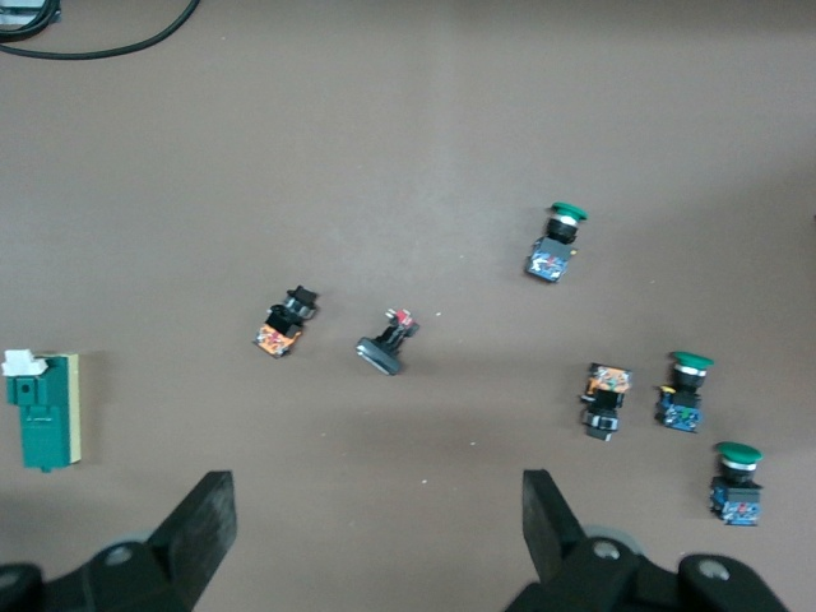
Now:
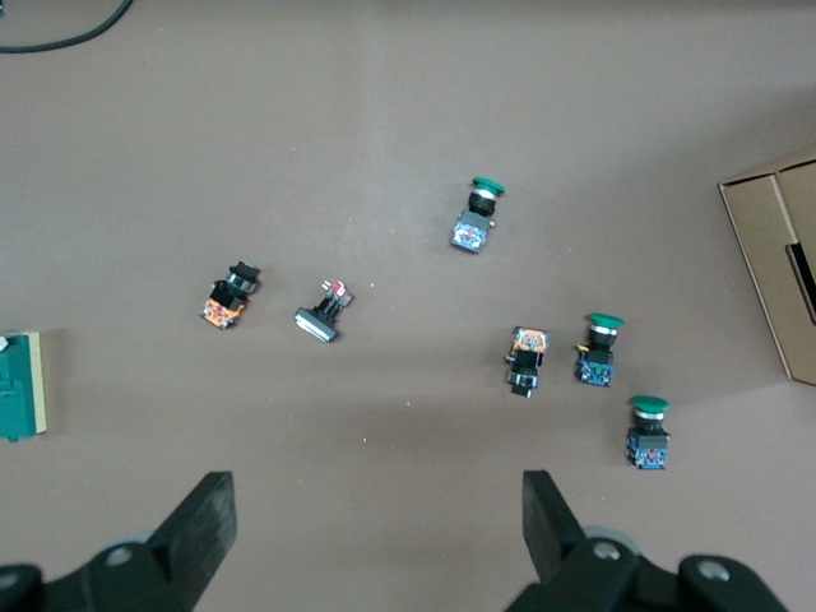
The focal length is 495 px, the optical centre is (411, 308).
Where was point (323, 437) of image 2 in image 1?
[379, 478]
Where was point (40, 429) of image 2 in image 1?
[74, 458]
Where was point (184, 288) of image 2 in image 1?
[235, 312]
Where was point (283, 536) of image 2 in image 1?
[331, 583]
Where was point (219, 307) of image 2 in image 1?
[275, 334]
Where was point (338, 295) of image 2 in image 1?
[403, 324]
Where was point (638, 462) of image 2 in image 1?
[726, 516]
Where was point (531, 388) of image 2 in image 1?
[610, 431]
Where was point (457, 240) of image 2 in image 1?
[534, 269]
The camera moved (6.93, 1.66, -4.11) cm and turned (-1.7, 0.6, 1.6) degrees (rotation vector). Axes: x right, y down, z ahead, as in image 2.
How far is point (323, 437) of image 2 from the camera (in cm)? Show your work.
Same point in image 1: (379, 478)
Lens distortion: small
With the camera's turn undone = (379, 478) rotated by (1.7, -0.6, -1.6) degrees = (379, 463)
Disparity in x = 379 - 323 = 56 px
Pixels from centre = 379 - 411 = -32 px
Depth = (focal length · move right - pixels from centre · move ahead) / disparity = (495 · 6.93 - (-32) · (-4.11)) / 56 = (3430.35 - 131.52) / 56 = 3298.83 / 56 = 58.9 cm
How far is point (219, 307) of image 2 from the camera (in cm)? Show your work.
Same point in image 1: (275, 334)
Lens distortion: small
With the camera's turn undone = (275, 334) rotated by (1.7, -0.6, -1.6) degrees = (270, 323)
Disparity in x = 270 - 219 = 51 px
Pixels from centre = 270 - 411 = -141 px
Depth = (focal length · move right - pixels from centre · move ahead) / disparity = (495 · 6.93 - (-141) · (-4.11)) / 51 = (3430.35 - 579.51) / 51 = 2850.84 / 51 = 55.9 cm
